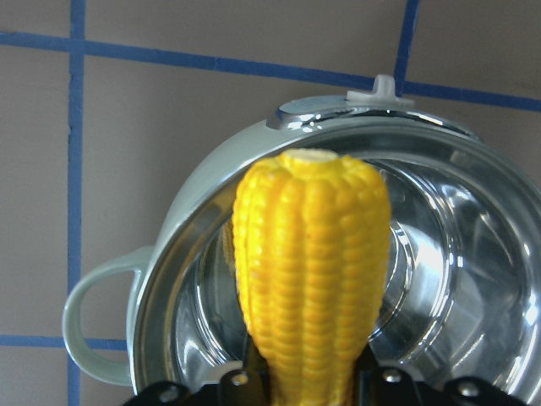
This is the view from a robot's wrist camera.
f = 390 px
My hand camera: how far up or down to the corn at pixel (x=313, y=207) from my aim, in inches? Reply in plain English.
For the arm to point straight at the corn at pixel (x=313, y=207), its up/down shift in the gripper's own frame is 2.5 in up.
